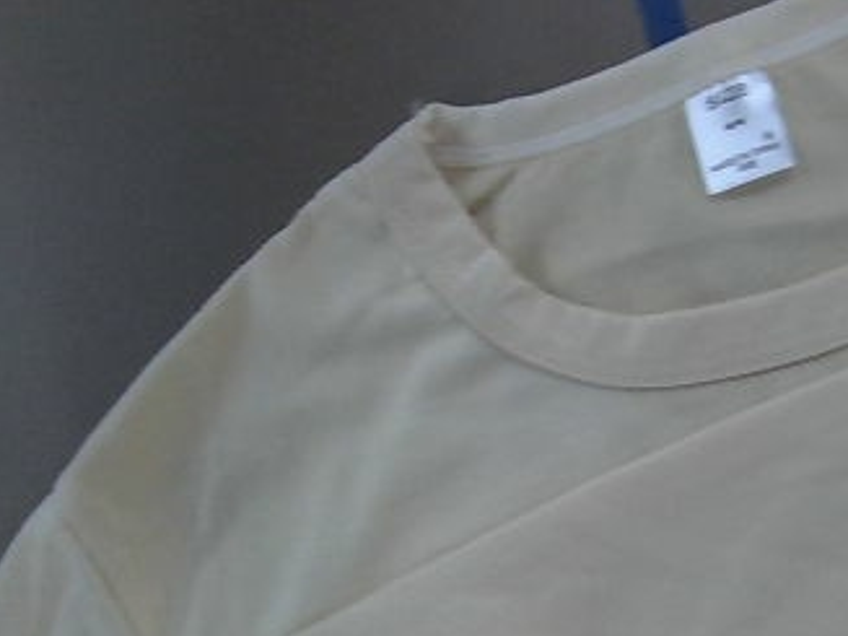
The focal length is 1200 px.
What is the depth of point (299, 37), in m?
0.34
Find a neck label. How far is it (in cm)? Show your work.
Pixel: (740, 131)
Edges: (723, 84), (753, 183)
Apparent size = √((753 - 723)² + (183 - 84)²) = 103 px
Real size ≈ 2.6 cm
Distance from the camera = focal length × real size / apparent size = 1200 × 2.6 / 103 = 30.3 cm
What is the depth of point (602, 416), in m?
0.29
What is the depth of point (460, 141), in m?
0.31
